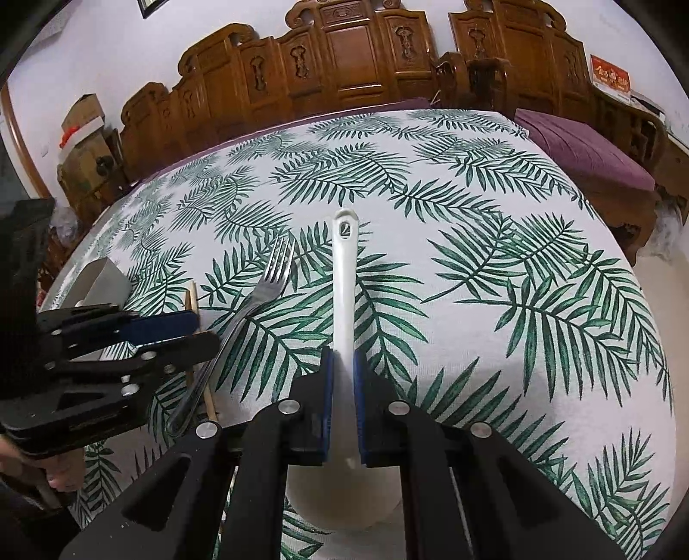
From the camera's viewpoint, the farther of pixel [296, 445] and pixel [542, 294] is pixel [542, 294].
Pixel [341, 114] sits 908 millimetres from the camera.
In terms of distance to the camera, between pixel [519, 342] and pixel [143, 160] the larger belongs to pixel [143, 160].
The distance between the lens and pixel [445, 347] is 146 millimetres.
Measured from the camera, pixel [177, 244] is 303 millimetres away.
